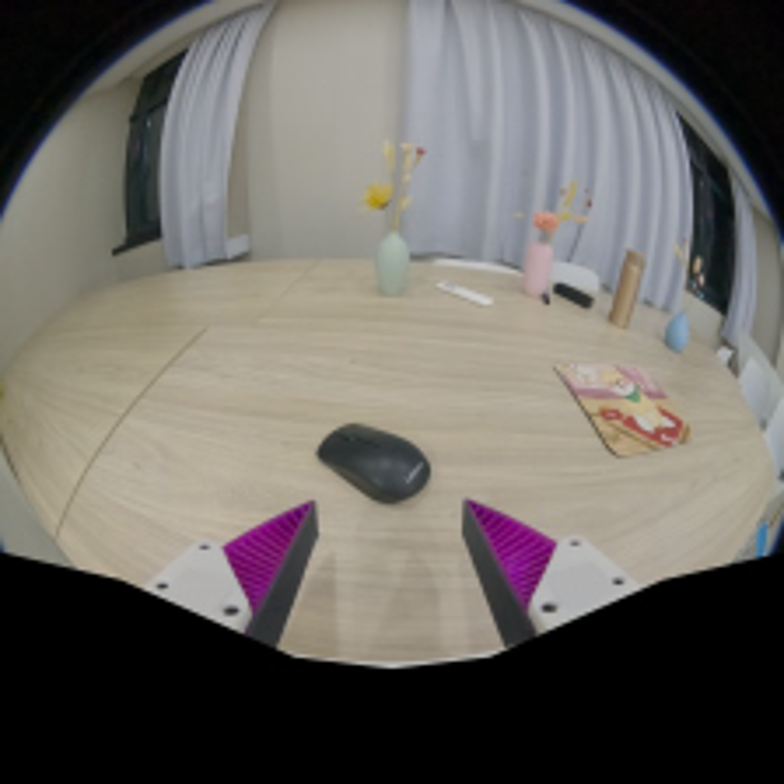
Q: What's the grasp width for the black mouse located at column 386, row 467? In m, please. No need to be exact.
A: 0.05 m
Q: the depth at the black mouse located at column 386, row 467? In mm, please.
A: 249 mm
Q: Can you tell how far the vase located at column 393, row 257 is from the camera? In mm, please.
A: 572 mm
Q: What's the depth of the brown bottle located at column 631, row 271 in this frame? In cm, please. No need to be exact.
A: 54 cm
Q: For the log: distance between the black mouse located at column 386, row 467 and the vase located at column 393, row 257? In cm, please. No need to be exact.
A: 46 cm
